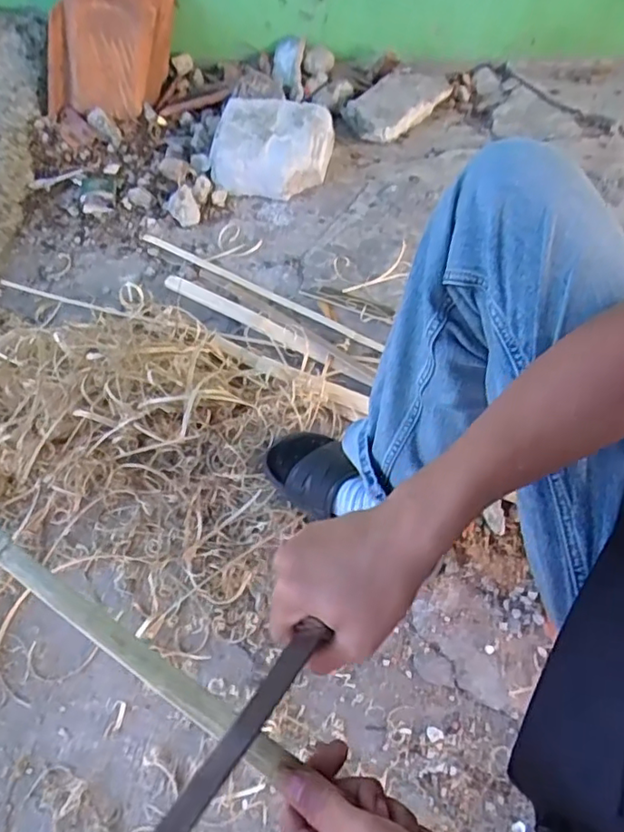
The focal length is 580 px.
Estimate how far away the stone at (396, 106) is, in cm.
132.2
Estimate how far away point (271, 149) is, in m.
1.19
